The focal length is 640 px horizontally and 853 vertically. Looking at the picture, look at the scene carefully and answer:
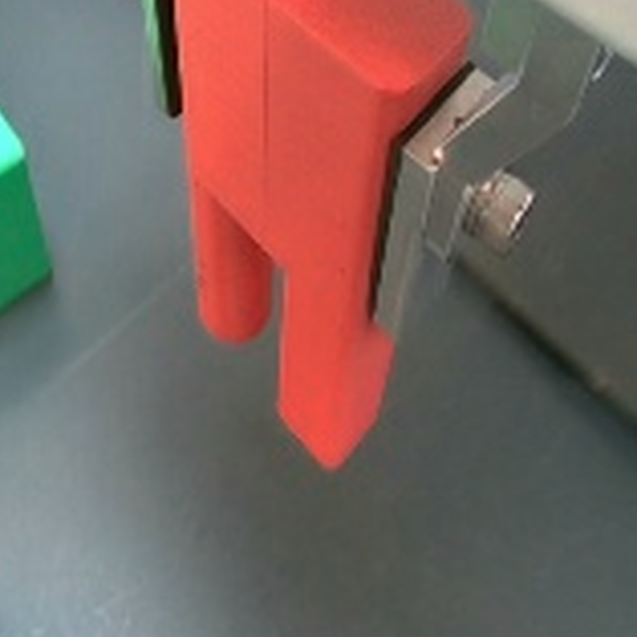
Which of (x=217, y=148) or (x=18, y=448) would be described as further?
(x=18, y=448)

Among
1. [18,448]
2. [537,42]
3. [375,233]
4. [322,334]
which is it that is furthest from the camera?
[18,448]

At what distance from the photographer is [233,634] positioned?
0.651 ft

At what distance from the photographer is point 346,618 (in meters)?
0.206

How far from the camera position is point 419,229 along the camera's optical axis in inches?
4.42

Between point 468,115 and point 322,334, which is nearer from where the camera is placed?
point 468,115

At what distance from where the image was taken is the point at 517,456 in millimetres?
243

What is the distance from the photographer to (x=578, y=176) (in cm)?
25.5

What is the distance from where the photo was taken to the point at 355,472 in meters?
0.231

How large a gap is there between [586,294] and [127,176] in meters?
0.197

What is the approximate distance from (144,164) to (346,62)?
207 mm

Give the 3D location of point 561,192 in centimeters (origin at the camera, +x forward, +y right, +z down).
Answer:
(25.7, 9.5, -3.7)

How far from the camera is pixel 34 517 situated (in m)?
0.206

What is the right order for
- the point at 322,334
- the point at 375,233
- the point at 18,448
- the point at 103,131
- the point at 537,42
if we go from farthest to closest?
1. the point at 103,131
2. the point at 18,448
3. the point at 322,334
4. the point at 375,233
5. the point at 537,42

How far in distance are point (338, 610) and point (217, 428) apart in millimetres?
64

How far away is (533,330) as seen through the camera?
0.866ft

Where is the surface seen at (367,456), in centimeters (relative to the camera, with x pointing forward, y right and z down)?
(23.4, 1.7, 3.8)

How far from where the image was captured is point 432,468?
23.6 cm

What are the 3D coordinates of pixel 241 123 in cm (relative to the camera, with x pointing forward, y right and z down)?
(13.0, -1.6, -3.0)

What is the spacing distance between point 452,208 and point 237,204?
0.055 meters

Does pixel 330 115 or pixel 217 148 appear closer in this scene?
pixel 330 115

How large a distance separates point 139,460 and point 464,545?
0.115 meters
